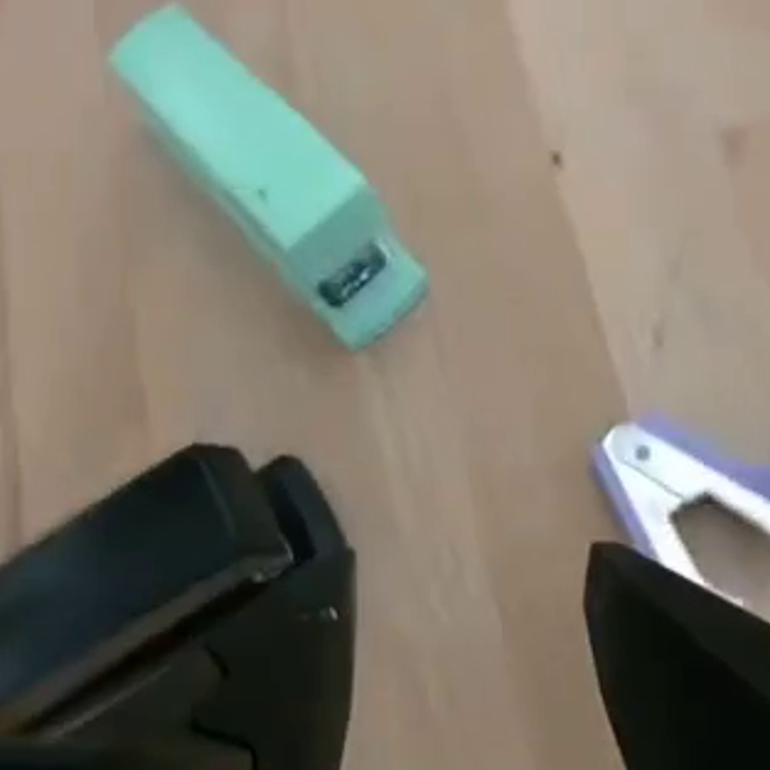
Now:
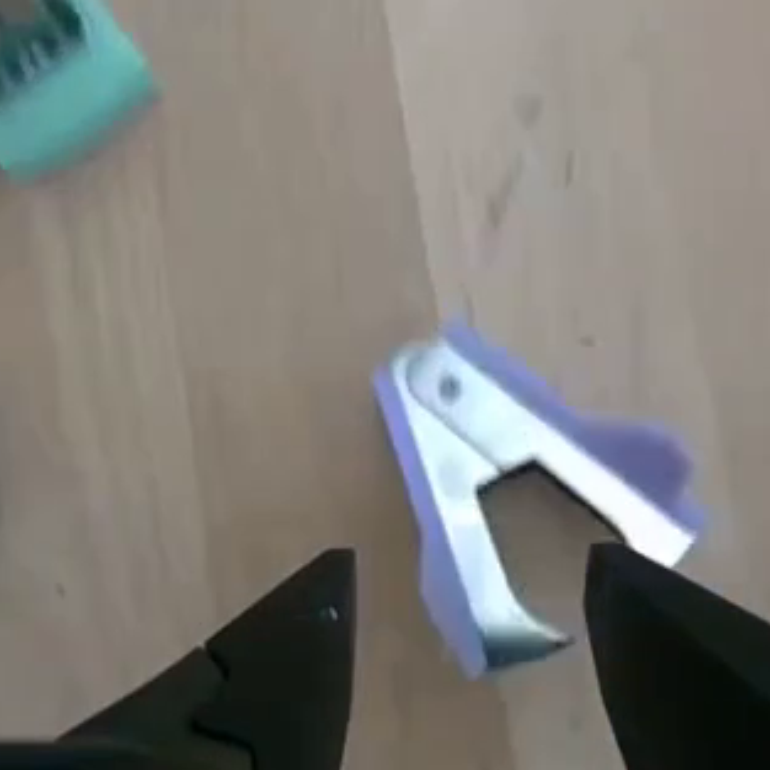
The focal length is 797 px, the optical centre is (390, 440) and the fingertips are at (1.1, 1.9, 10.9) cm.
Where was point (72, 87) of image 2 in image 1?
[382, 292]
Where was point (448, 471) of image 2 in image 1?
[649, 505]
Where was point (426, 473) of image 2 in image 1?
[634, 507]
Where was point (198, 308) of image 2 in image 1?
[470, 418]
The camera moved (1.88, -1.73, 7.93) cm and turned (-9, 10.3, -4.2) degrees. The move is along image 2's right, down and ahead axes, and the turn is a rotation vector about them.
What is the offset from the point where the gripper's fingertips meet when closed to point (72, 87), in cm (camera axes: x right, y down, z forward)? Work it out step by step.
Same point in image 1: (382, 292)
Lens distortion: small
With the camera's turn undone = (382, 292) rotated by (9, -10.3, 4.2) degrees = (250, 148)
Disparity in x = 250 - 72 = 178 px
Pixels from centre = 250 - 390 = -140 px
Depth = (focal length × move right - pixels from centre × move ahead) / disparity = (797 × 1.88 - (-140) × 7.93) / 178 = (1498.36 - (-1110.2)) / 178 = 2608.56 / 178 = 14.7 cm
Right of the camera = (x - centre x) × depth / focal length = (72 - 390) × 14.7 / 797 = -5.9 cm
Down from the camera = (y - centre y) × depth / focal length = (87 - 440) × 14.7 / 797 = -6.5 cm
From the fingertips = (right, down, depth) - fingertips = (-5.9, -6.5, 14.7) - (1.1, 1.9, 10.9) = (-7.0, -8.4, 3.8) cm
If I closed now, would that point be between the fingertips? no
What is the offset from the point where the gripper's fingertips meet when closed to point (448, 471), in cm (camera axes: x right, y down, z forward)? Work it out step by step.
Same point in image 1: (649, 505)
Lens distortion: small
With the camera's turn undone = (649, 505) rotated by (9, -10.3, 4.2) degrees = (497, 392)
Disparity in y = 392 - 471 = -79 px
Pixels from centre = 392 - 440 = -48 px
Depth = (focal length × move down - pixels from centre × move ahead) / disparity = (797 × (-1.73) - (-48) × 7.93) / (-79) = (-1378.81 - (-380.64)) / (-79) = -998.17 / (-79) = 12.6 cm
Right of the camera = (x - centre x) × depth / focal length = (448 - 390) × 12.6 / 797 = 0.9 cm
Down from the camera = (y - centre y) × depth / focal length = (471 - 440) × 12.6 / 797 = 0.5 cm
From the fingertips = (right, down, depth) - fingertips = (0.9, 0.5, 12.6) - (1.1, 1.9, 10.9) = (-0.2, -1.4, 1.7) cm
If I closed now, would that point be between the fingertips? no
